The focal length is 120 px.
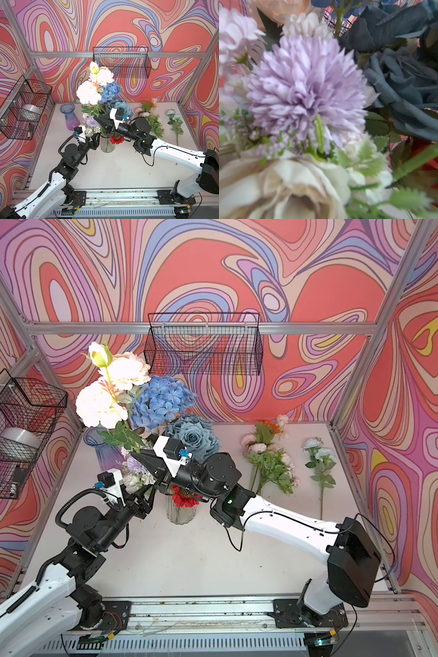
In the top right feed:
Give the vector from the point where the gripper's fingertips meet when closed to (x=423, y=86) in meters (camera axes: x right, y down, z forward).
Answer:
(0.104, -0.069, 0.038)

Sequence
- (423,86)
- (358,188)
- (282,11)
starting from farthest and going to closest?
(423,86)
(282,11)
(358,188)

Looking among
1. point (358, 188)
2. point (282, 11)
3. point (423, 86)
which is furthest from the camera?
point (423, 86)

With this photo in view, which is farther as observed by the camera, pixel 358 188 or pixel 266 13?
pixel 266 13

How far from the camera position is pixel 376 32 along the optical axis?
0.468 feet

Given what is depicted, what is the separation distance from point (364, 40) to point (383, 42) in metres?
0.019

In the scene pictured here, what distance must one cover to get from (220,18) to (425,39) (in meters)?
0.185

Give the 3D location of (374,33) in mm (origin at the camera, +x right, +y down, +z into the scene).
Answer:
(48, -77, 144)

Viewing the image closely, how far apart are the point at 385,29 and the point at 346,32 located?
4.4 centimetres

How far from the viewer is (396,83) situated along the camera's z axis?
0.125 m

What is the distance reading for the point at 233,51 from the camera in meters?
0.082

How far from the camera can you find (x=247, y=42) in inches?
3.50

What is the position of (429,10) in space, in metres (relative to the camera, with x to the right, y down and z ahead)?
(0.097, -0.091, 0.140)

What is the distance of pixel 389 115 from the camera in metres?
0.140

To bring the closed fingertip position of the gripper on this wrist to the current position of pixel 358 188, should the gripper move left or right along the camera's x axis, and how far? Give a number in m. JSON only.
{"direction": "right", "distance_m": 0.034}

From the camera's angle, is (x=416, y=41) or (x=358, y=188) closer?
(x=358, y=188)

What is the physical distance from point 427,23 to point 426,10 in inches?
0.49

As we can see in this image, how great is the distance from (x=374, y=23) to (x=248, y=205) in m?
0.176

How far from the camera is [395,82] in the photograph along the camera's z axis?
4.93 inches

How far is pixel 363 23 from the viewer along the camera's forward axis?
14.3cm

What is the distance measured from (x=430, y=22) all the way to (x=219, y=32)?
0.188 meters

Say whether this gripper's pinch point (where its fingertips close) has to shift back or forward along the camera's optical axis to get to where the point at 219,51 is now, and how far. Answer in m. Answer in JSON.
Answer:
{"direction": "back", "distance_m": 0.017}

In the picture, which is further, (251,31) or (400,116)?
(400,116)

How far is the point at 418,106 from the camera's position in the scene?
0.125 metres

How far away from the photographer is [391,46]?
146mm

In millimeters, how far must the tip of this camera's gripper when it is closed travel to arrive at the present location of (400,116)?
103

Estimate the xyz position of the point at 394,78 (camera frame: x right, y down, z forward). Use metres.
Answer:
(0.058, -0.027, 0.126)
